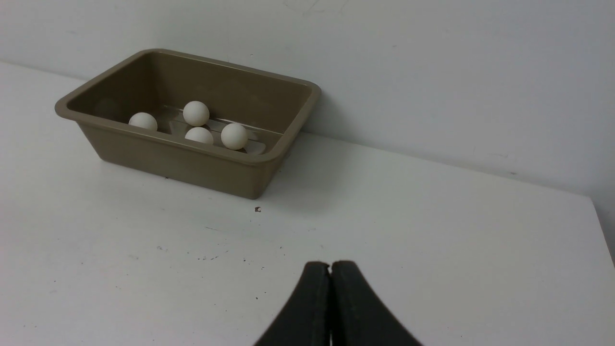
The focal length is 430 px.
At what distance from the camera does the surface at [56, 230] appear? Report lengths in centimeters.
51.3 centimeters
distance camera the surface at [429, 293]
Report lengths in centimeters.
48.6 centimeters
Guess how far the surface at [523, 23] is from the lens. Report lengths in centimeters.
54.3 centimeters
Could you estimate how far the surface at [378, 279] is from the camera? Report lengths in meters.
0.496 meters
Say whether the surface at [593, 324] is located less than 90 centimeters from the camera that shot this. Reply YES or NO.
YES
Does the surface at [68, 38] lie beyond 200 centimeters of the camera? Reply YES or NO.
NO
